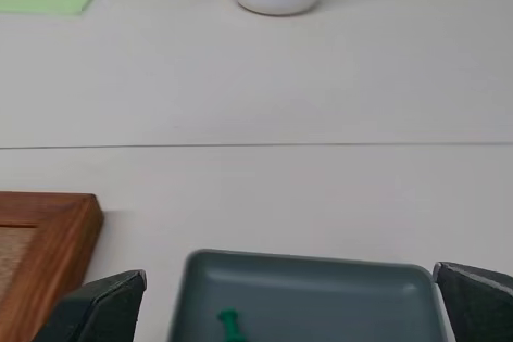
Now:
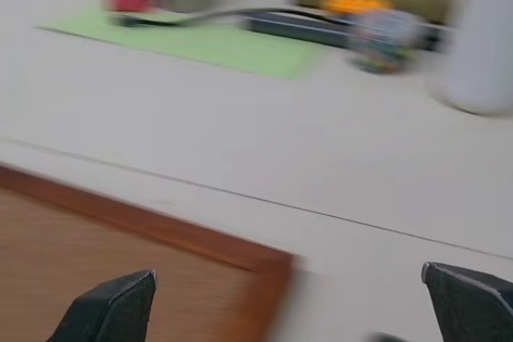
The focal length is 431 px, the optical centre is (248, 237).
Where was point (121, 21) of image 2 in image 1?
out of view
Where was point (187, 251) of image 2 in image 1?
out of view
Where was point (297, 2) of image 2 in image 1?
out of view
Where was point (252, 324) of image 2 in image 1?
[39, 282]
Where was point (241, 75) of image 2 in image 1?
[12, 16]
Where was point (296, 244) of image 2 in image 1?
[94, 185]
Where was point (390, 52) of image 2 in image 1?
out of view
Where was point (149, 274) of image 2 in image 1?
on the gripper
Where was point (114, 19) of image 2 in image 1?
out of view
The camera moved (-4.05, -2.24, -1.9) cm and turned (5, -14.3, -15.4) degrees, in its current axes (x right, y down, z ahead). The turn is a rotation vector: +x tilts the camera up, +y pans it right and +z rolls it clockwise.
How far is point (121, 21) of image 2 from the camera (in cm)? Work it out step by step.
In image 1: out of view, so can't triangulate
Depth by eye ≈ 47.0 cm
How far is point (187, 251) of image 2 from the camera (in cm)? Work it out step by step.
In image 1: out of view, so can't triangulate
Depth by eye ≈ 21.9 cm
